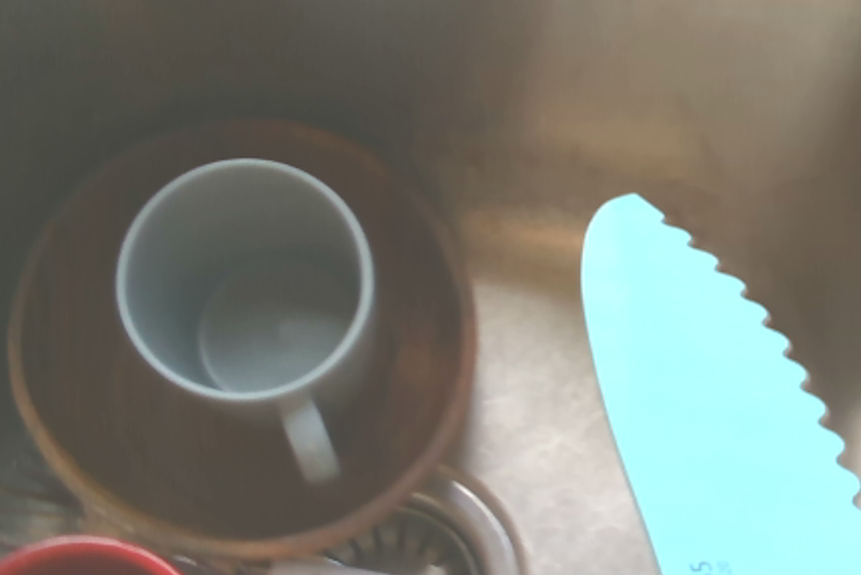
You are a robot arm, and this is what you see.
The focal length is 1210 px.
<question>If one sentence says the brown bowl at (229, 489) is not left of centre and another says the brown bowl at (229, 489) is not right of centre, which sentence is wrong, the second or the first?</question>
<answer>the first</answer>
<question>Suppose the lens faces north horizontally: is the brown bowl at (229, 489) more to the east or west of the image centre?</question>
<answer>west</answer>
